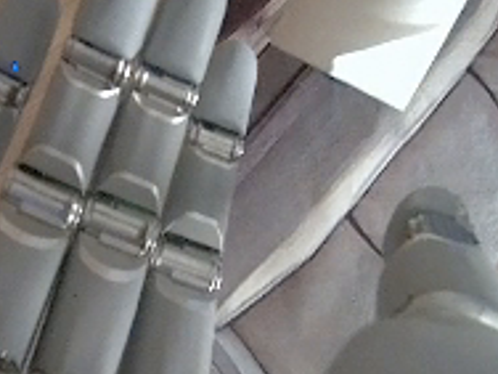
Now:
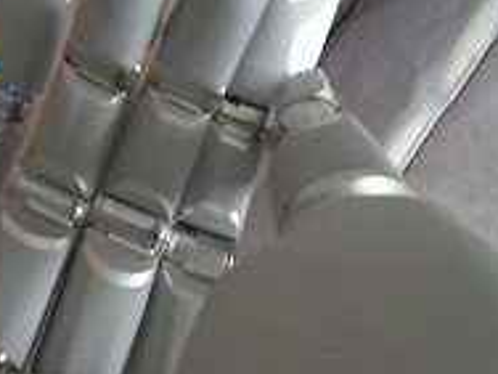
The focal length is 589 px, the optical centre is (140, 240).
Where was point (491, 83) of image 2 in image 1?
[446, 125]
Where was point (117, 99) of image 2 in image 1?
moved
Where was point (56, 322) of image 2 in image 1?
moved
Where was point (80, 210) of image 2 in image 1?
moved
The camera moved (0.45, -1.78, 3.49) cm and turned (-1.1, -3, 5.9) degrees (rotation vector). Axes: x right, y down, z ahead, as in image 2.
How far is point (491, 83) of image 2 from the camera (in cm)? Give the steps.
In image 1: (446, 125)
Lens distortion: small, but non-square pixels can throw off triangulation
Estimated depth: about 54.4 cm
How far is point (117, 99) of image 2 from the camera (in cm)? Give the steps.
In image 1: it moved, so can't triangulate
Estimated depth: about 11.7 cm
